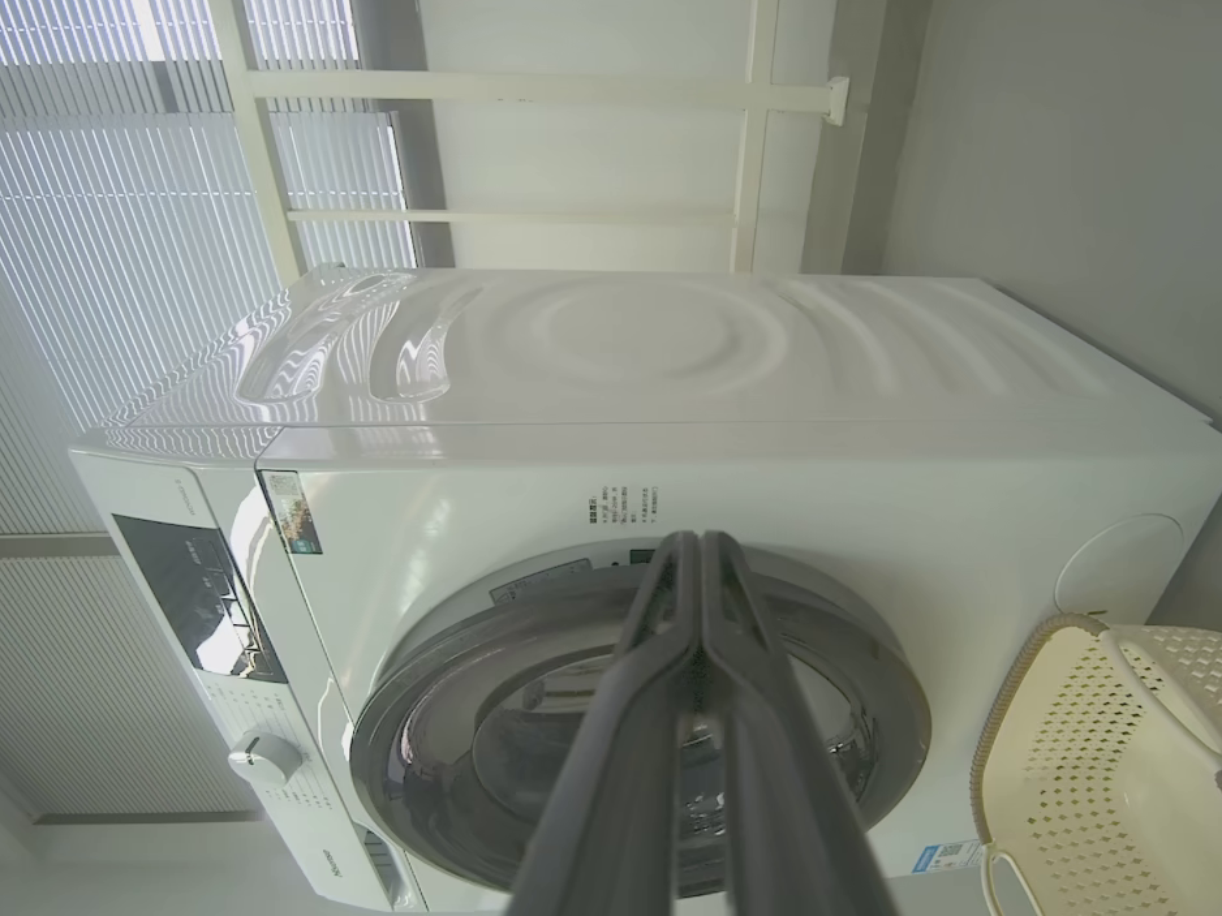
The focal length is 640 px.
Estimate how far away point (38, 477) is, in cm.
166.5
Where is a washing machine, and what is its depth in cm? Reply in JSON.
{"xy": [396, 487], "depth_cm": 43.8}
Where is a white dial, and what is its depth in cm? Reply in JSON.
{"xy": [262, 757], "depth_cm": 59.9}
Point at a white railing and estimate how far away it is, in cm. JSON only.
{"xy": [754, 93], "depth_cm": 123.7}
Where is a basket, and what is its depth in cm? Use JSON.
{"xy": [1183, 796], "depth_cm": 56.4}
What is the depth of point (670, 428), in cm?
48.2
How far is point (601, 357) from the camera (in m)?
0.585
